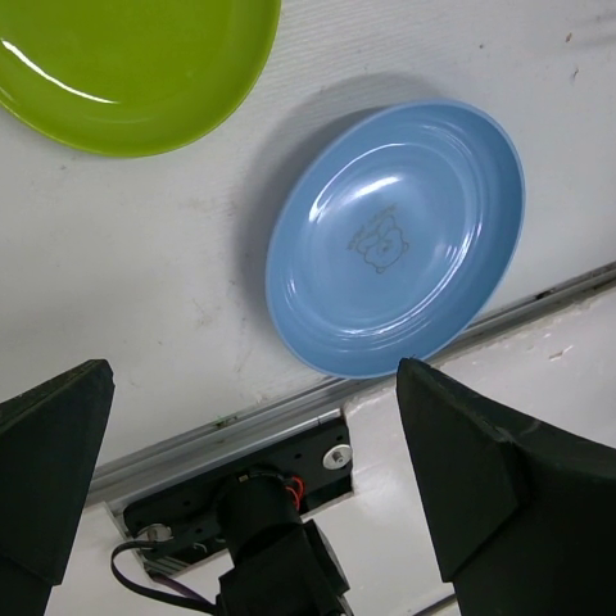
**Question:** Horizontally in the image, which side of the green plate at (x=113, y=64) is the gripper on?
**Answer:** Right.

**Question:** Is the green plate at (x=113, y=64) at a smaller or larger distance from the camera than the blue plate at (x=395, y=238)? Say closer or farther.
**Answer:** Closer.

**Question:** Quick one: in the image, is the green plate at (x=113, y=64) right of the blue plate at (x=395, y=238) or left of it?
**Answer:** Left.

**Question:** To reach the blue plate at (x=395, y=238) in this image, which way should the green plate at (x=113, y=64) go vertically?
**Answer:** Down.

